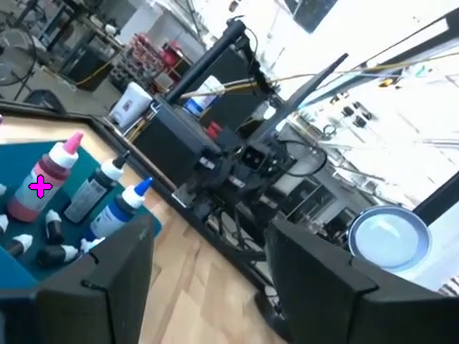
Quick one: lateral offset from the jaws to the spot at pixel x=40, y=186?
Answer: left 170 millimetres
